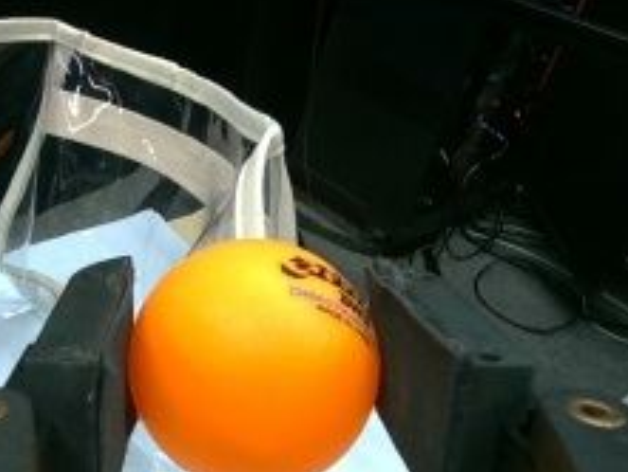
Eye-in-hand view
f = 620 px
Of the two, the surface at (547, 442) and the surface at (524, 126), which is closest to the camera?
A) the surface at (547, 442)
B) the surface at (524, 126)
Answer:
A
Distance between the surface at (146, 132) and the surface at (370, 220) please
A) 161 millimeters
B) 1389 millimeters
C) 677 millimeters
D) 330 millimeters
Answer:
B
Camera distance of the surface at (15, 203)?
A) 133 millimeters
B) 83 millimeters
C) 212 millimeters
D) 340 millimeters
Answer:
D
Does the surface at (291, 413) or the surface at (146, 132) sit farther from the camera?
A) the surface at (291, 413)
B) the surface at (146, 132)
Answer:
B
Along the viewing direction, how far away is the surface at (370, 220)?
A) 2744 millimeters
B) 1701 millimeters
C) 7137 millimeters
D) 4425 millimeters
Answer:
B
